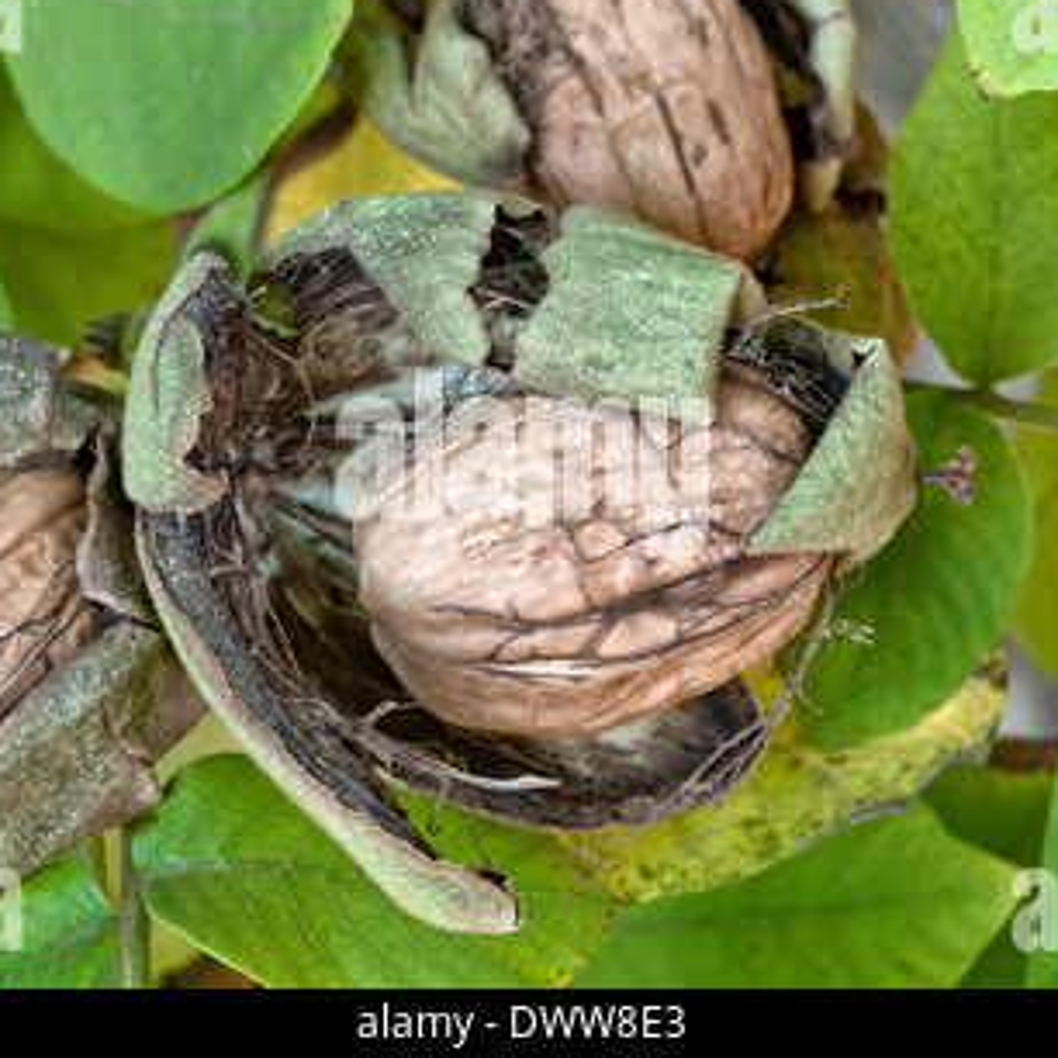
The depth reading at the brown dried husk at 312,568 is 24.1 cm.
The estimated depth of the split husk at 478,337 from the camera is 21.8 cm.
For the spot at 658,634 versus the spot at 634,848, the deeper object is the spot at 634,848.
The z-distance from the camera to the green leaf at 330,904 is 24.0 cm.
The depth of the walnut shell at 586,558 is 21.9 cm.
